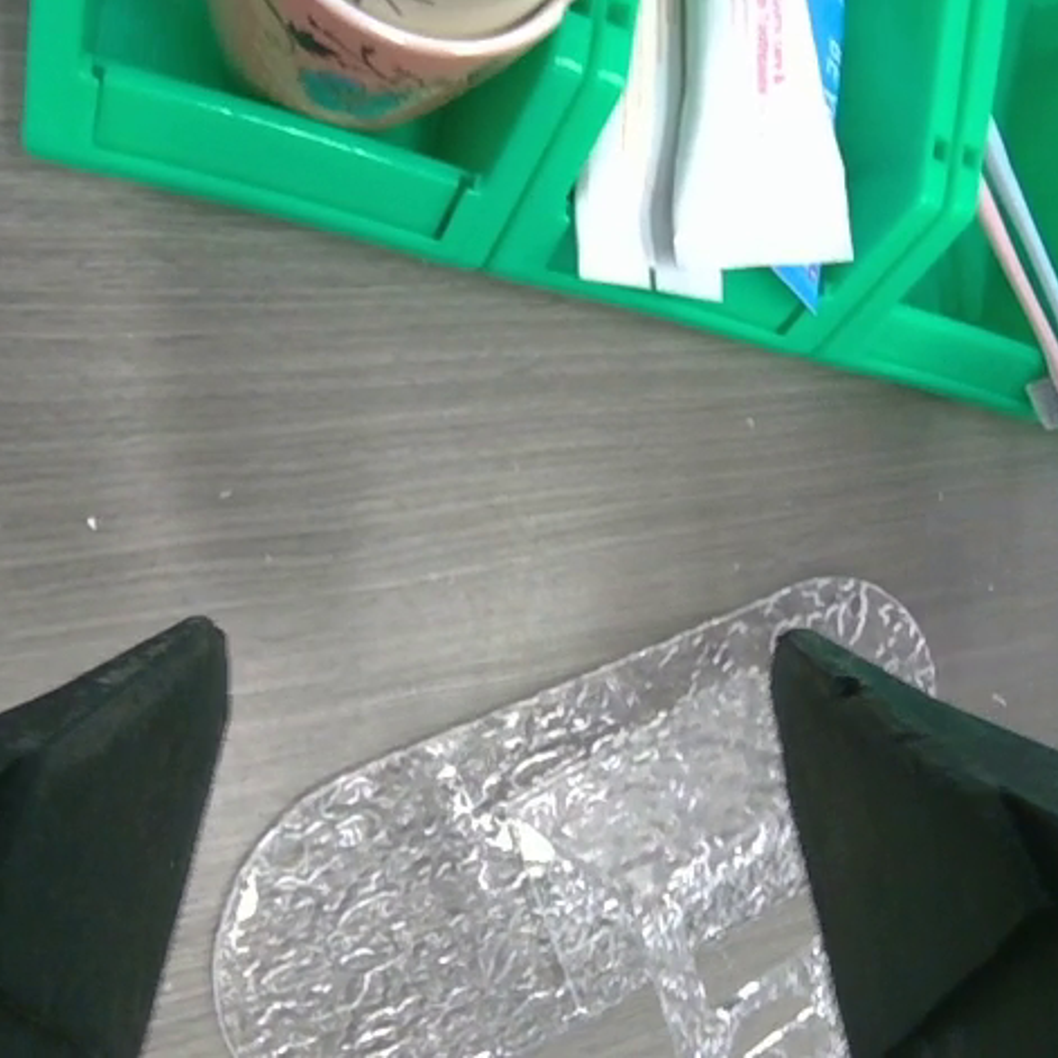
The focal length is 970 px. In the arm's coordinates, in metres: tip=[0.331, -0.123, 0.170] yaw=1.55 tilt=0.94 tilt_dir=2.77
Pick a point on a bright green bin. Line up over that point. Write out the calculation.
Bright green bin: pixel (138, 108)
Spot straight below the gripper: (286, 578)
Offset right in the image ≈ -0.044 m
Offset up in the image ≈ 0.113 m
Image right, in the arm's axes = (cos(yaw), sin(yaw)) = (cos(1.55), sin(1.55)) = (0.021, 1.000)
Image up, in the arm's axes = (-sin(yaw), cos(yaw)) = (-1.000, 0.021)
Move = offset right * image right + offset up * image up = -0.044 * (0.021, 1.000) + 0.113 * (-1.000, 0.021) = (-0.114, -0.042) m
New position = tip + move = (0.331, -0.123) + (-0.114, -0.042) = (0.217, -0.165) m
Distance to move = sqrt((-0.114)^2 + (-0.042)^2) = 0.121 m
Lined up to begin with (within 0.02 m)? 0.121 >= 0.02, so no
